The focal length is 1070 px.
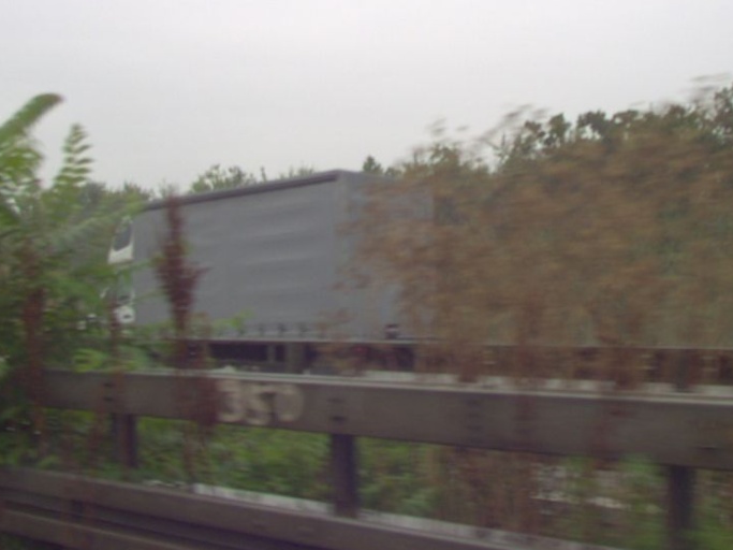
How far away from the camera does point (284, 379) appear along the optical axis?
4.07 meters

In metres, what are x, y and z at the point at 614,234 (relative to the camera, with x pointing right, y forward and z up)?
(0.88, 3.83, 0.14)

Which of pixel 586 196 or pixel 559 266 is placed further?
pixel 586 196

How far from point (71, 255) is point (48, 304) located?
29.9 inches

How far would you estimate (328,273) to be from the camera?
5336 mm

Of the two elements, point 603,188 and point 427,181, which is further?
point 427,181

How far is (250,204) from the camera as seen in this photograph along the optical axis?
16.9 meters

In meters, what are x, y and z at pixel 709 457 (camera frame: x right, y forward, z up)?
(0.90, 2.84, -0.47)

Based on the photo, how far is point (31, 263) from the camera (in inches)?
207

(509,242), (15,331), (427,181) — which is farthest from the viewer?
(15,331)

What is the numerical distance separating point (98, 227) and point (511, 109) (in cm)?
251

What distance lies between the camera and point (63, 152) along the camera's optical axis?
537cm

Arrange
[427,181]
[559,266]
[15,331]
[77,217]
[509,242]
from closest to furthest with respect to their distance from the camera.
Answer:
1. [559,266]
2. [427,181]
3. [509,242]
4. [15,331]
5. [77,217]

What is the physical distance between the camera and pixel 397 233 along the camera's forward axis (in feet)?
15.3

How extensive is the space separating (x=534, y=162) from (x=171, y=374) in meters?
1.86

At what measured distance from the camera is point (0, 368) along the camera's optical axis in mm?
4900

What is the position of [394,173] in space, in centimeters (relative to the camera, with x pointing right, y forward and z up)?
(13, 496, 45)

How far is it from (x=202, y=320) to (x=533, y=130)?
5.61 ft

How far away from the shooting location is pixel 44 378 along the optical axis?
15.0 feet

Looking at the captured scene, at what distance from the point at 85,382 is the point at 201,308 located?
0.66 meters

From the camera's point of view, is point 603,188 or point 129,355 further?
point 129,355

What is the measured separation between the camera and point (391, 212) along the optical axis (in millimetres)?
4646

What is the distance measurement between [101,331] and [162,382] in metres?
0.33
